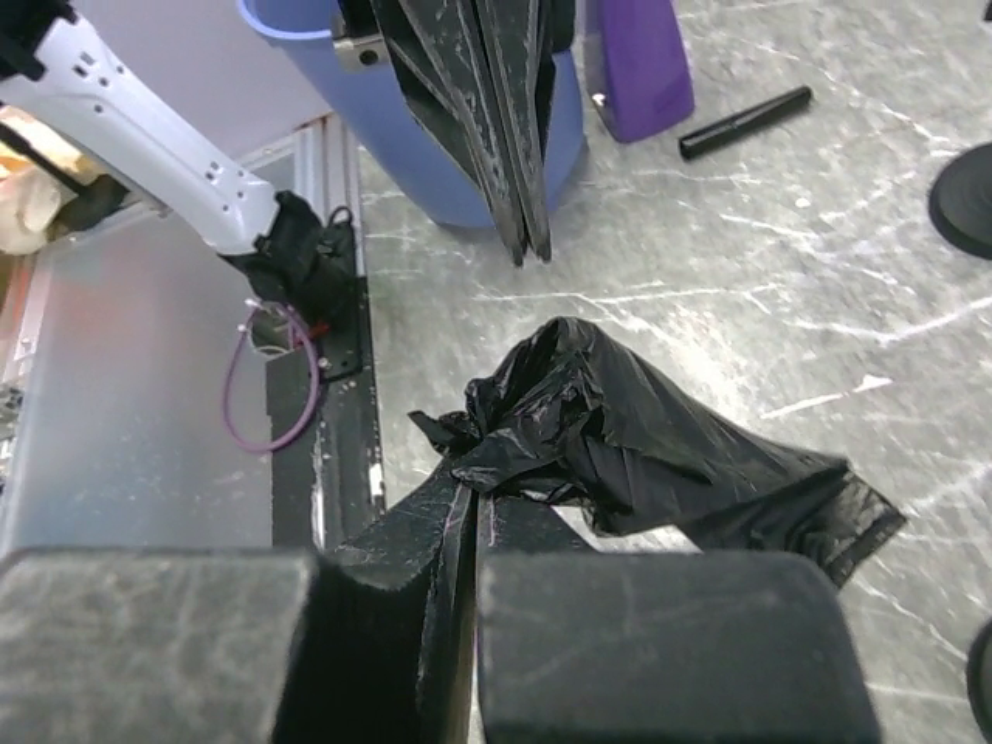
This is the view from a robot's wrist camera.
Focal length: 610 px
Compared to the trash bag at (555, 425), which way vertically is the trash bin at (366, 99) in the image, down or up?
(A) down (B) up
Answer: (B)
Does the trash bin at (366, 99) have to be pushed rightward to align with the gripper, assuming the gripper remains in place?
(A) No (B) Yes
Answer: (B)
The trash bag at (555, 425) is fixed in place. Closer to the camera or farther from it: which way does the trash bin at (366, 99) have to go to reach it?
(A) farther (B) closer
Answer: (B)
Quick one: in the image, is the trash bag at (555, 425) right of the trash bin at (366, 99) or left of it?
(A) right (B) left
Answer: (A)
